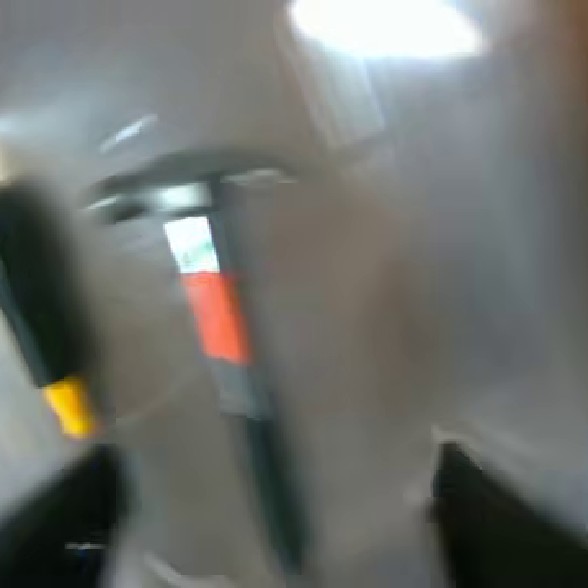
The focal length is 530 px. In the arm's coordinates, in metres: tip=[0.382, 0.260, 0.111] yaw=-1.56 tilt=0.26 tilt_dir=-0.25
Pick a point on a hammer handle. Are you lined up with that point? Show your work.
Hammer handle: at (232, 368)
Spot straight below the gripper: (248, 324)
Offset right in the picture ≈ -0.006 m
Offset up in the picture ≈ -0.019 m
Picture right, in the arm's axes = (cos(yaw), sin(yaw)) = (cos(-1.56), sin(-1.56)) = (0.011, -1.000)
Picture up, in the arm's axes = (-sin(yaw), cos(yaw)) = (1.000, 0.011)
Move = offset right × picture right + offset up × picture up = -0.006 × (0.011, -1.000) + (-0.019) × (1.000, 0.011) = (-0.019, 0.006) m
Goal = tip + move = (0.382, 0.260) + (-0.019, 0.006) = (0.363, 0.266) m
Distance to move = √((-0.019)² + 0.006²) = 0.01992 m
Lined up (within 0.02 m)? 0.01992 < 0.02, so yes
